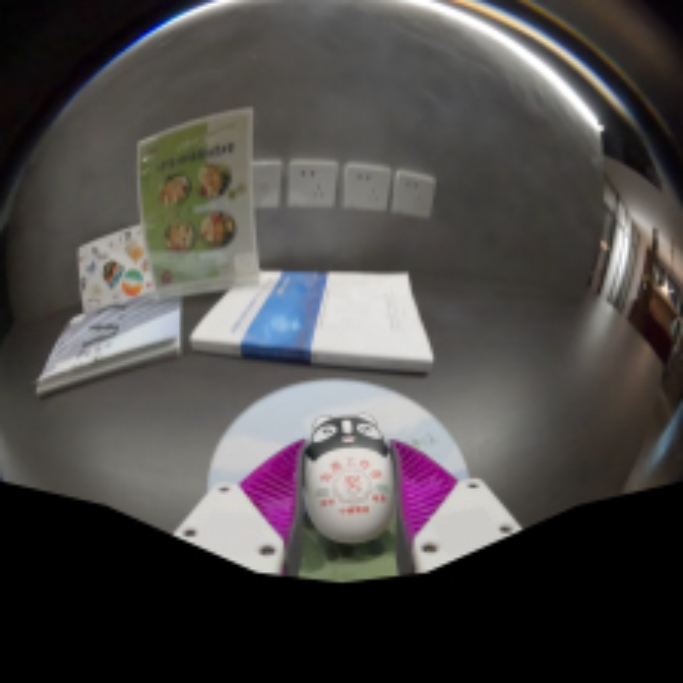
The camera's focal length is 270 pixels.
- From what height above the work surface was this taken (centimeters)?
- 19.9 centimetres.
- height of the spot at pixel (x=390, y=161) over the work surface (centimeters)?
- 25.3 centimetres.
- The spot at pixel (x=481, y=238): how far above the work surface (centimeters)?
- 11.7 centimetres.
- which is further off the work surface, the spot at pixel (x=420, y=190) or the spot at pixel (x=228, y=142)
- The spot at pixel (x=228, y=142).
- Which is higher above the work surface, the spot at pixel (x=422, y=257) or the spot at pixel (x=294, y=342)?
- The spot at pixel (x=422, y=257).
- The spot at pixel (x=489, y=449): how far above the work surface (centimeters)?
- 0.0 centimetres.
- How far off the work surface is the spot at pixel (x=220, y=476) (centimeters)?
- 0.0 centimetres.
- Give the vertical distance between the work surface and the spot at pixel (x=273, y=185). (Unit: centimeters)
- 18.9 centimetres.
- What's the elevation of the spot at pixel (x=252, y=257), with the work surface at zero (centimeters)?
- 6.9 centimetres.
